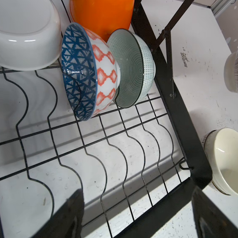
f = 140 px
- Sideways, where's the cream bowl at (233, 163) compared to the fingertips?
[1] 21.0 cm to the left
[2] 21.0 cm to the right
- 2
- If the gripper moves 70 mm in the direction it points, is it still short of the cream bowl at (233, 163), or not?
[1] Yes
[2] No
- 1
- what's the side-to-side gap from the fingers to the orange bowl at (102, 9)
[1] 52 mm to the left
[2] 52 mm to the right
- 1
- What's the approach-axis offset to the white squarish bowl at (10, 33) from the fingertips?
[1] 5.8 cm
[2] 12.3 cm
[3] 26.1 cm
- 2
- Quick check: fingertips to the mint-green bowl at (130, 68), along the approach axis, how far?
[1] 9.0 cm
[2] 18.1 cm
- 2
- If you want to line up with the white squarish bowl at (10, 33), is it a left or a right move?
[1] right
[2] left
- 2
